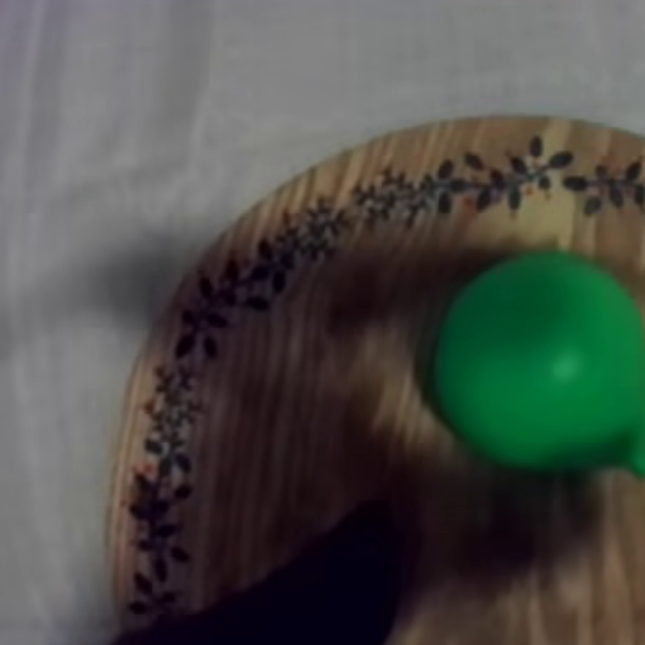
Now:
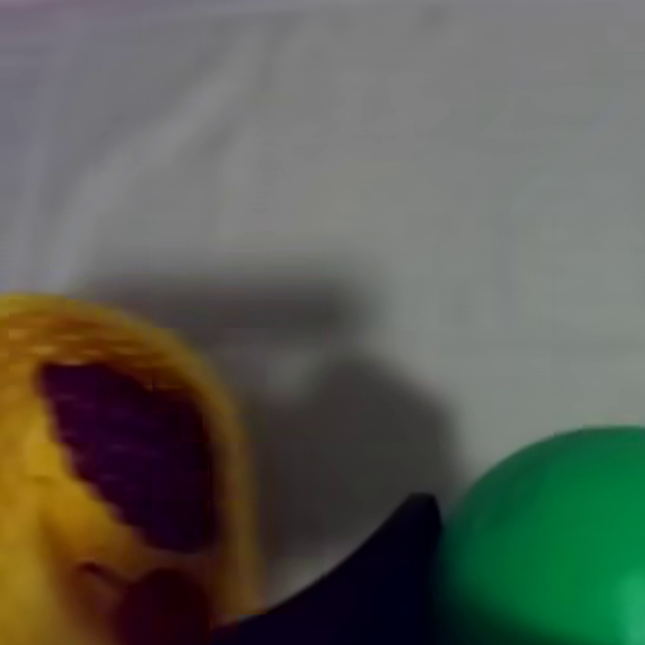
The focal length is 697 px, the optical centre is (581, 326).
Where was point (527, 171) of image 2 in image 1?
[63, 42]
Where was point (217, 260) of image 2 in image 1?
out of view
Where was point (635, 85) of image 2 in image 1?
out of view
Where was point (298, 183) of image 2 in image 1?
out of view
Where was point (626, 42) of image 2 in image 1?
out of view
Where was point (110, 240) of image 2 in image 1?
out of view
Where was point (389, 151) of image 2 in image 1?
out of view
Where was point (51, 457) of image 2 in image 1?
out of view
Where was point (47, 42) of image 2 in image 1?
out of view
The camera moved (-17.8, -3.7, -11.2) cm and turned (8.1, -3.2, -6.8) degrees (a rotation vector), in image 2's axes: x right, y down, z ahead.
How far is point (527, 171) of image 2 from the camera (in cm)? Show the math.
Same point in image 1: (63, 42)
Lens distortion: too large to triangulate
Estimated depth ≈ 37.3 cm
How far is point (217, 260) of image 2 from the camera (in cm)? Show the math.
Same point in image 1: out of view, so can't triangulate
Estimated depth ≈ 33.8 cm
